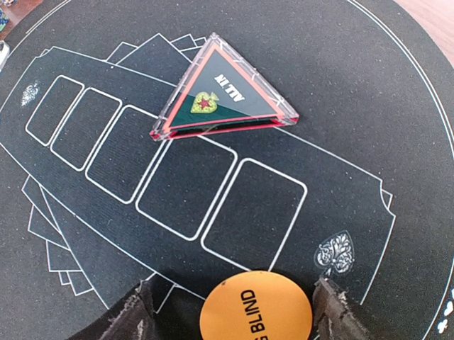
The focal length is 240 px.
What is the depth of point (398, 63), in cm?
12.4
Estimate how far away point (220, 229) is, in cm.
10.3
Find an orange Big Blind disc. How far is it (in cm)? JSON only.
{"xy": [256, 304], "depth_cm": 9.1}
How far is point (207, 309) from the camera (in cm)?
9.1
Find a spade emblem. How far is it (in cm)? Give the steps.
Location: (203, 104)
Opposite edges: (193, 103), (216, 103)
Apparent span = 216 − 193 = 23 px
Physical span ≈ 1.1 cm
Distance = focal length × physical span ÷ apparent span = 240 × 1.1 ÷ 23 = 11.5 cm
